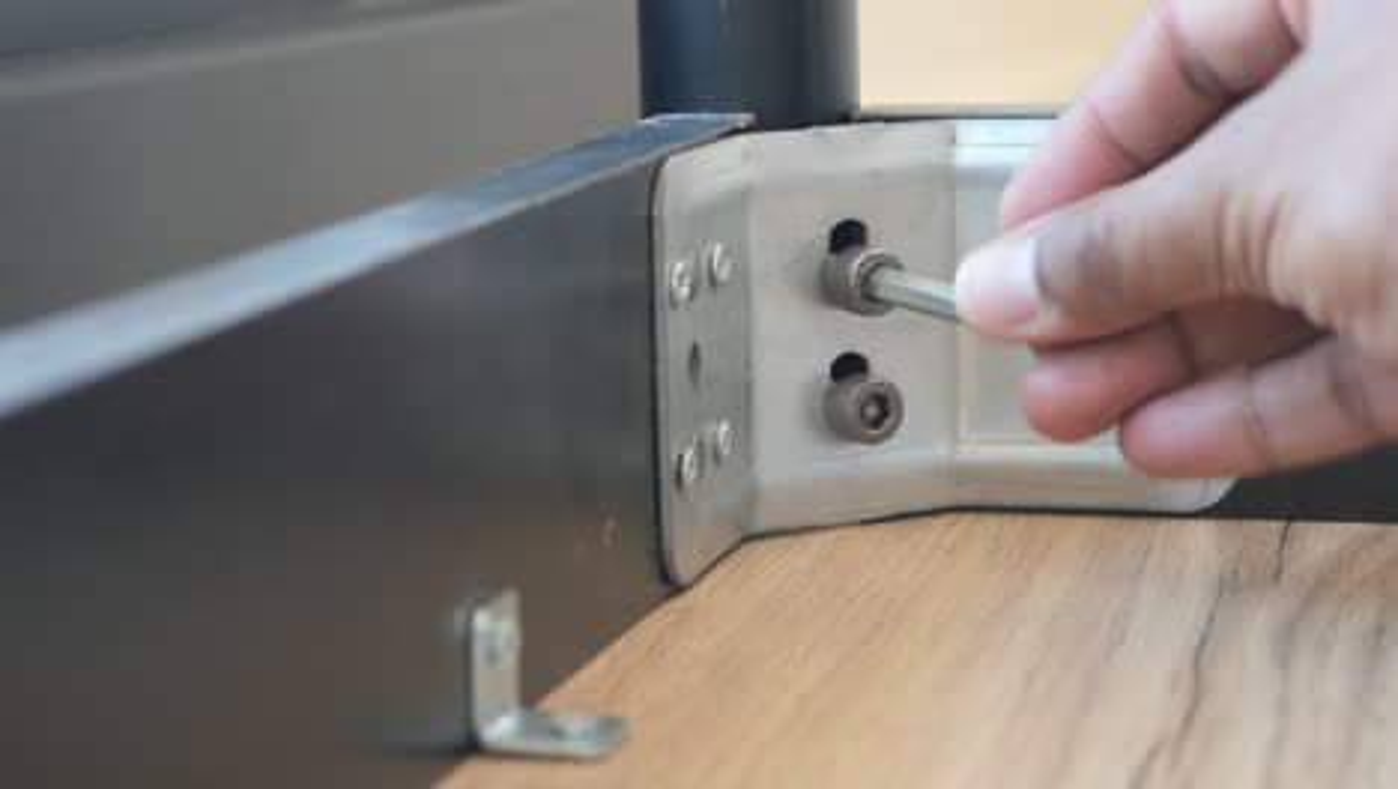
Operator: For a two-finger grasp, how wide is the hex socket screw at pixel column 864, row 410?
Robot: 0.5 in.
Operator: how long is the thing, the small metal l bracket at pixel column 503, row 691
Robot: 1.1 in.
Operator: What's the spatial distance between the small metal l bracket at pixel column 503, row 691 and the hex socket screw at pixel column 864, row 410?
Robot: 5.1 in.
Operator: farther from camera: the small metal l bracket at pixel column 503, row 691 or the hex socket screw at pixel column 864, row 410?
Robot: The hex socket screw.
